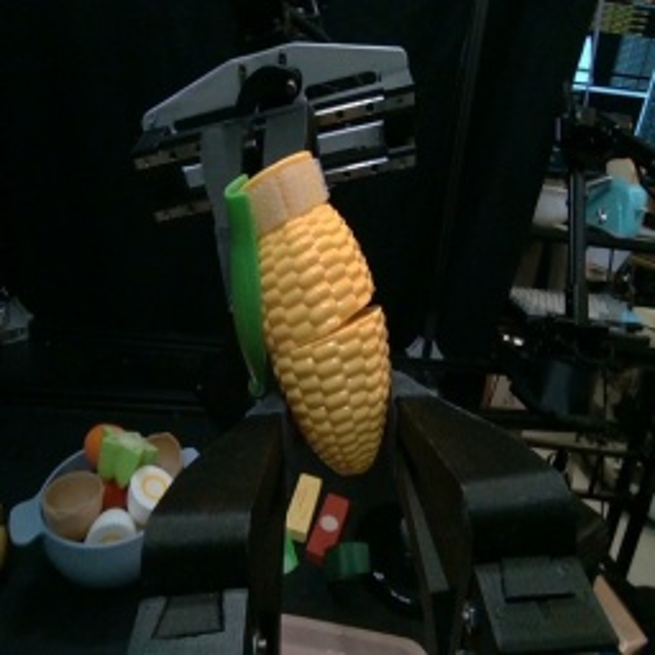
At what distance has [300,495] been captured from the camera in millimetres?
404

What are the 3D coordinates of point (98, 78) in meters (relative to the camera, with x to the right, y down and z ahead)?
(-0.317, -0.261, 0.546)

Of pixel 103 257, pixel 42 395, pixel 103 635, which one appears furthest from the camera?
pixel 103 257

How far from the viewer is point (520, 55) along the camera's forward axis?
0.605 meters

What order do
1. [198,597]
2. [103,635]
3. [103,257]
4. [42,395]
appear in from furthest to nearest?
[103,257] > [42,395] > [103,635] > [198,597]

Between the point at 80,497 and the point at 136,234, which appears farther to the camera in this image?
the point at 136,234

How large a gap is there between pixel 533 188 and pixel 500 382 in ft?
0.858

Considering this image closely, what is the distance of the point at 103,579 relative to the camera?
11.31 inches

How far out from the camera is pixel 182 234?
60.8cm

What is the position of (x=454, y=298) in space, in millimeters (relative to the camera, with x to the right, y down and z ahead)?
(219, -42, 700)

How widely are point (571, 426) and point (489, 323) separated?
176 millimetres

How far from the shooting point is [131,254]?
2.017ft

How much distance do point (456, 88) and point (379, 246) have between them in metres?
0.214

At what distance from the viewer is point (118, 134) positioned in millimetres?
565

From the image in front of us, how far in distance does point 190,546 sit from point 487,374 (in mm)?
722

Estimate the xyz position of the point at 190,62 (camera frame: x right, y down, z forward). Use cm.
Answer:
(-19.0, -27.6, 54.6)

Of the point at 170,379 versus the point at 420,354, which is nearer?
the point at 170,379

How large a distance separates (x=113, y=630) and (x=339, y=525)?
19.0cm

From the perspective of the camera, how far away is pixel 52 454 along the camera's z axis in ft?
1.351

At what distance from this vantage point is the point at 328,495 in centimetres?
41.2

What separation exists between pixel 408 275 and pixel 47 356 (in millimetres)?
553

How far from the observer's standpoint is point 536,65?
602mm
